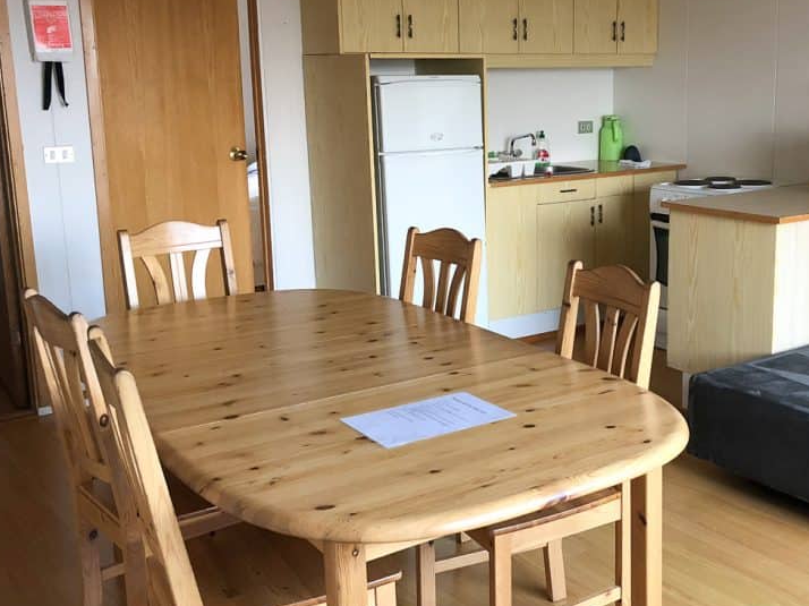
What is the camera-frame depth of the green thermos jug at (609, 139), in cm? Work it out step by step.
Opposite edges: (611, 114), (611, 164)
Physical size across the line of sight ≈ 31.1 cm
Apparent size = 164 − 114 = 50 px
Focal length ≈ 980 px
Distance = focal length × physical size ÷ apparent size = 980 × 31.1 ÷ 50 = 609.6 cm
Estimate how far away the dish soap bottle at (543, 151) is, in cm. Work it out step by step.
Opposite edges: (543, 130), (542, 176)
Physical size across the line of sight ≈ 26.8 cm
Apparent size = √((543 − 542)² + (176 − 130)²) = 46 px
Distance = focal length × physical size ÷ apparent size = 980 × 26.8 ÷ 46 = 571.0 cm
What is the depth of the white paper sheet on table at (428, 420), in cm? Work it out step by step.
Opposite edges: (342, 421), (513, 413)
Physical size across the line of sight ≈ 35.6 cm
Apparent size = √((513 − 342)² + (421 − 413)²) = 171 px
Distance = focal length × physical size ÷ apparent size = 980 × 35.6 ÷ 171 = 204.0 cm
